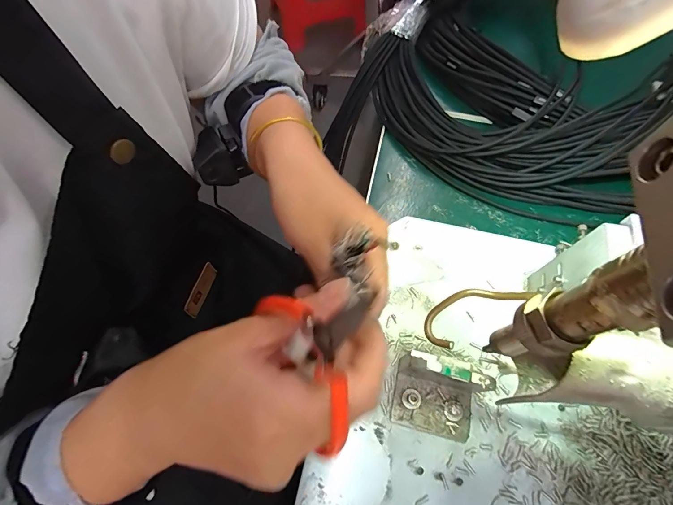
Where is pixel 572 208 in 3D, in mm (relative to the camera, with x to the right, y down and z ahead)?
(208, -39, 303)

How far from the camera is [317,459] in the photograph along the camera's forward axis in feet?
0.70

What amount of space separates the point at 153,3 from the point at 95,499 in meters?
0.27

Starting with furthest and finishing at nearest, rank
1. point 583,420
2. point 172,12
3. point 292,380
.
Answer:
point 583,420, point 172,12, point 292,380

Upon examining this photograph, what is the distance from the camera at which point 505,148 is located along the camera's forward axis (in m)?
0.30

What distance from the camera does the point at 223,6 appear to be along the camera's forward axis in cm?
24.3

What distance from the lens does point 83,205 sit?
7.60 inches

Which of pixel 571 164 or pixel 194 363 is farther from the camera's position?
pixel 571 164

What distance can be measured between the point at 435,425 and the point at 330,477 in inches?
2.87

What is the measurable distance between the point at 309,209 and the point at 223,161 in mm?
119

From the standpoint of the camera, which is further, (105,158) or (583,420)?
(583,420)

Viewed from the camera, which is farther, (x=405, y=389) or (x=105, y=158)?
(x=405, y=389)

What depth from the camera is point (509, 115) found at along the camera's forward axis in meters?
0.33

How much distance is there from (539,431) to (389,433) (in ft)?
0.32

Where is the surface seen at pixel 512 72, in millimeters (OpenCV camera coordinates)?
(169, -173, 332)

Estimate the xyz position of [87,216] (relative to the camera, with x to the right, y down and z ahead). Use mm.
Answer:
(-143, -21, 197)

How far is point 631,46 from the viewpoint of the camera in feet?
0.24

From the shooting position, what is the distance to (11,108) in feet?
0.54

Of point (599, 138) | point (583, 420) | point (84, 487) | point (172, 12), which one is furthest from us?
point (599, 138)

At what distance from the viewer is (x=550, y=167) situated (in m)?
0.30

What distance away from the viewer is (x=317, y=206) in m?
0.20

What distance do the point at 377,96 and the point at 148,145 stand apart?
227mm

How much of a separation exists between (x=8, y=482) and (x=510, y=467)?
28.5cm
